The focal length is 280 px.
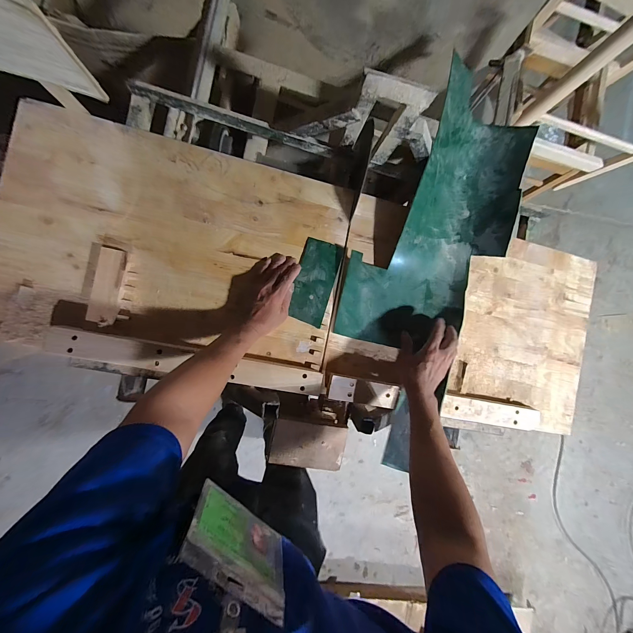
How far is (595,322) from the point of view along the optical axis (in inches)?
66.81

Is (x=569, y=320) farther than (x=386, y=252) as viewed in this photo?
Yes

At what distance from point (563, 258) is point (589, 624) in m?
2.230

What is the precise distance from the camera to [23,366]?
1192mm

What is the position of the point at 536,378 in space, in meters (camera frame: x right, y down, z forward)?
(0.550, 0.156, 0.705)

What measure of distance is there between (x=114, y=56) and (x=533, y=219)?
1.202 metres

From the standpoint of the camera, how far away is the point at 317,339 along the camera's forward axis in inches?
24.47

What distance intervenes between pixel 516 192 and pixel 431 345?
1.339 ft

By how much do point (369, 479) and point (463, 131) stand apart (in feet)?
4.871

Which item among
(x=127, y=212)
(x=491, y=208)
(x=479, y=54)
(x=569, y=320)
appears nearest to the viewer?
(x=127, y=212)

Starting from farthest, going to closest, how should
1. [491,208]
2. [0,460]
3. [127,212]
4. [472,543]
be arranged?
[0,460] → [491,208] → [127,212] → [472,543]

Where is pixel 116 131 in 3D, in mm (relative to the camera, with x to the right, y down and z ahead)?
(-389, -360, 547)

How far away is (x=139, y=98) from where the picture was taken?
1.873 feet

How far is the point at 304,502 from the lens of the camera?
0.671m

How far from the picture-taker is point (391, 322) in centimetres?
64.5

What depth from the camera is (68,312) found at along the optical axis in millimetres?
535

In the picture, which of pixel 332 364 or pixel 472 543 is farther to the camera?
pixel 332 364

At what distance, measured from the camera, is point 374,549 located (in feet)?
4.647

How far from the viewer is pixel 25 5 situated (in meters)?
0.326

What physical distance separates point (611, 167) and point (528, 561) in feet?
6.385

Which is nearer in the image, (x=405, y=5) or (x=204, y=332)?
(x=204, y=332)

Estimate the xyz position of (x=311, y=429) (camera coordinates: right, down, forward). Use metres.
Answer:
(-0.010, 0.233, 0.583)

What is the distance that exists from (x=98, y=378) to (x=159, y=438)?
1441 mm
